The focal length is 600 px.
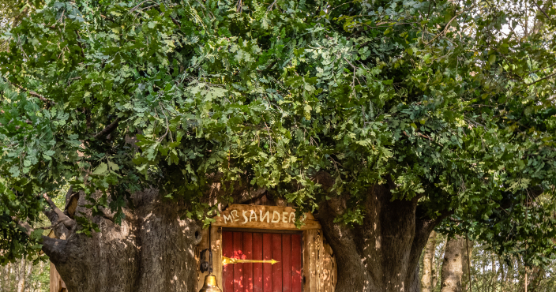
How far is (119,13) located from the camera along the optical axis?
6165 mm

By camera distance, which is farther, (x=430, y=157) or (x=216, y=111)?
(x=430, y=157)

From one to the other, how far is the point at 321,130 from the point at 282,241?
9.65 ft

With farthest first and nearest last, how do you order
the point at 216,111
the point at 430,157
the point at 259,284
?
the point at 259,284, the point at 430,157, the point at 216,111

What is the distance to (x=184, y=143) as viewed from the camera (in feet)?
20.3

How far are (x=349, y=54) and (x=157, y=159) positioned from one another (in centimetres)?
249

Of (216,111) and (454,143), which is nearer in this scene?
(216,111)

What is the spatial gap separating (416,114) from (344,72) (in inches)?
40.3

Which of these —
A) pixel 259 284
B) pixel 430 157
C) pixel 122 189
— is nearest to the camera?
pixel 122 189

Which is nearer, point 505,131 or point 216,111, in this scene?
point 216,111

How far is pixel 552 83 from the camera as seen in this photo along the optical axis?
6737 mm

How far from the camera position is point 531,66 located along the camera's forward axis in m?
7.59

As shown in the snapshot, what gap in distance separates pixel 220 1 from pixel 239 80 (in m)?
1.68

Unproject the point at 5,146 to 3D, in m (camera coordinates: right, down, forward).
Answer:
(-2.17, 0.00, 4.68)

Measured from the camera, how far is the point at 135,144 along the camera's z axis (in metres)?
6.19

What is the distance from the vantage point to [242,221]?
8426 millimetres

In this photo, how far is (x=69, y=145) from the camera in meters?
5.26

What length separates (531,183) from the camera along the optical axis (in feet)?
27.1

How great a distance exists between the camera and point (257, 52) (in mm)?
5697

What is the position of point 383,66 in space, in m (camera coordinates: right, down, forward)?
(1.25, -0.94, 7.33)

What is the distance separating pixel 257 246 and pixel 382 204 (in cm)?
196

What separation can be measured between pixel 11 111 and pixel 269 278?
510 cm

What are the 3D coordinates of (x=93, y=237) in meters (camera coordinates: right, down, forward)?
(-2.34, 1.16, 7.47)
